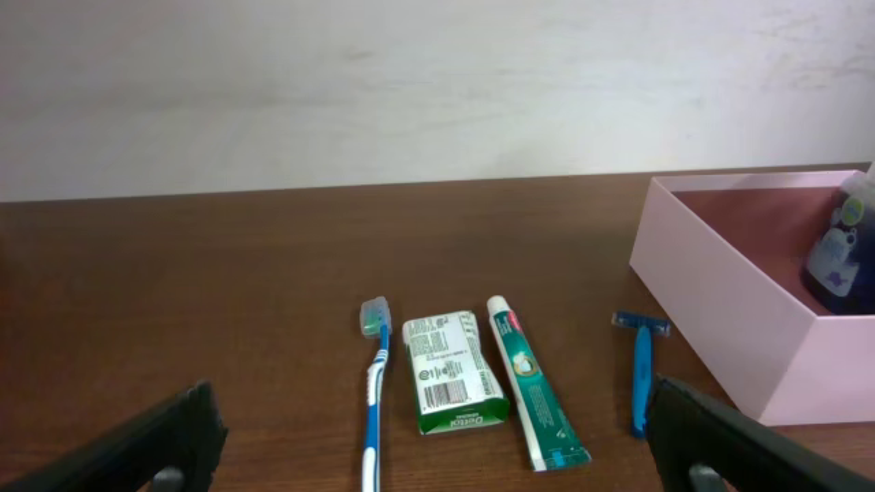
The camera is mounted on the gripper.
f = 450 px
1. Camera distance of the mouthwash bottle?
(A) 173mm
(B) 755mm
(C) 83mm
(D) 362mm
(D) 362mm
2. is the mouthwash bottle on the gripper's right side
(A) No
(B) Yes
(B) Yes
